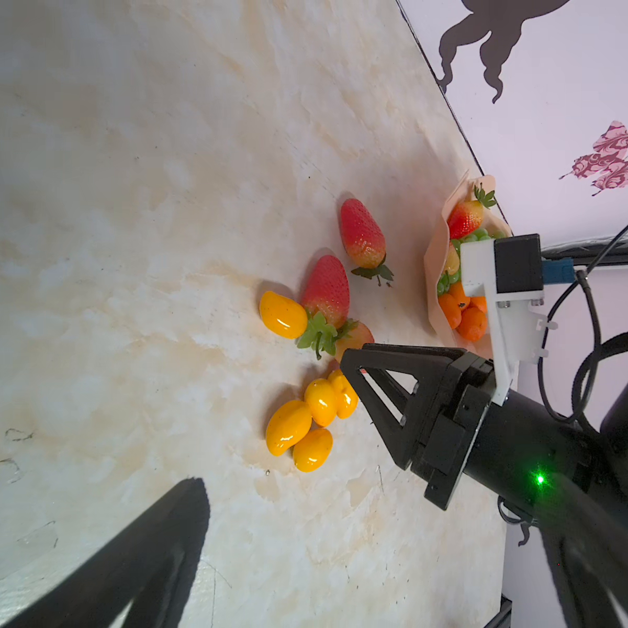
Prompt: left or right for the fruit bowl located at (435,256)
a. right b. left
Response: a

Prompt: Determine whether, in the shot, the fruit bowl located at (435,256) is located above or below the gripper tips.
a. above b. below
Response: a

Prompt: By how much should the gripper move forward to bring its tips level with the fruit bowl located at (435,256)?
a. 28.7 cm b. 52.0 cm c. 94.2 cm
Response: a

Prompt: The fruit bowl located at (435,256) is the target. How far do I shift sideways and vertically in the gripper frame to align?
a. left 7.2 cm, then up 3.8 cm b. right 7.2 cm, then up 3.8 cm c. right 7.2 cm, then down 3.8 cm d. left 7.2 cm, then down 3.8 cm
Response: c

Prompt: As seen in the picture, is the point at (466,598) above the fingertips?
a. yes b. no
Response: b

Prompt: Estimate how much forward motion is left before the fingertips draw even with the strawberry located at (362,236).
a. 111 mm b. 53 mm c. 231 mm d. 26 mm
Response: c

